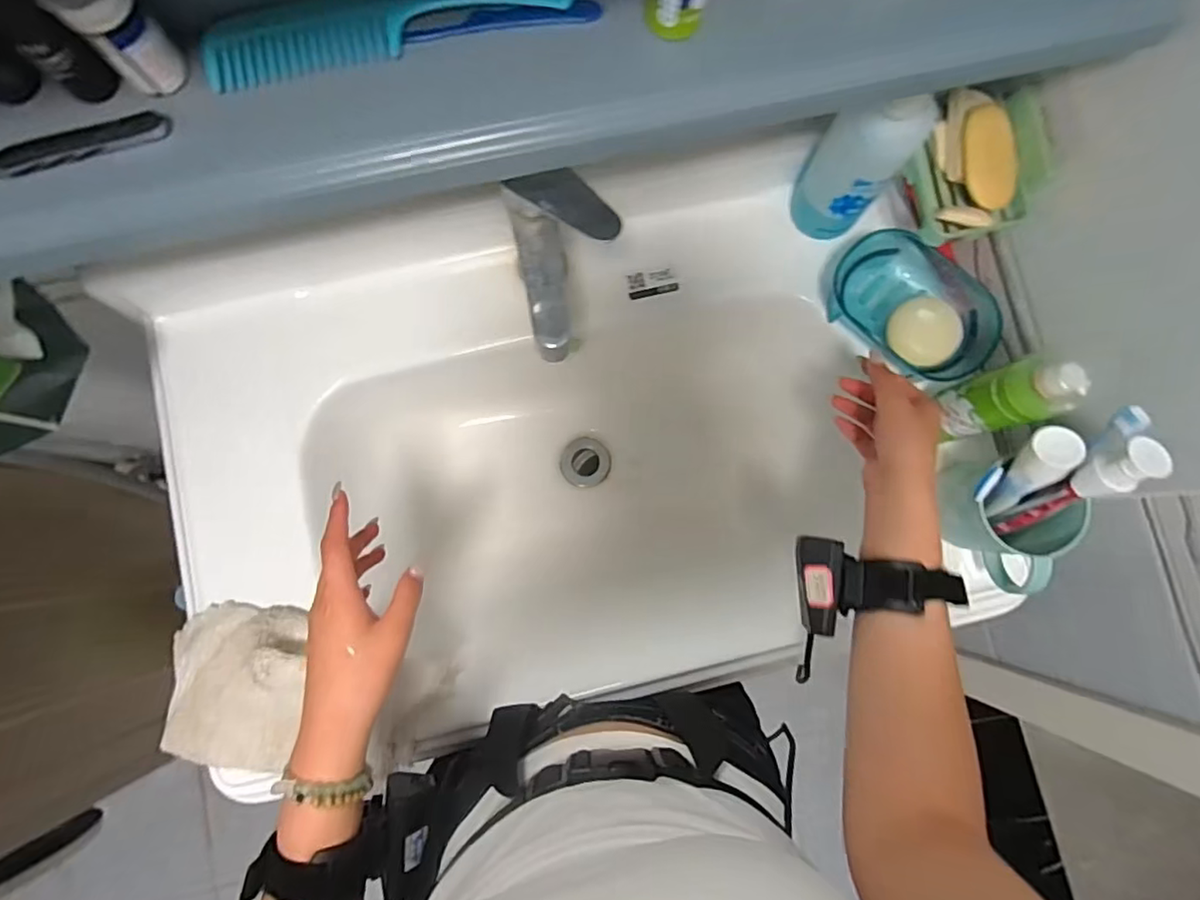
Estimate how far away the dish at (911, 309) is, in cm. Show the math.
Opposite edges: (834, 254), (989, 362)
Real span ≈ 17.7 cm
Span in the image = √((989 - 834)² + (362 - 254)²) = 189 px
Focal length ≈ 590 px
Distance = focal length · real span / span in the image = 590 · 17.7 / 189 = 55.3 cm
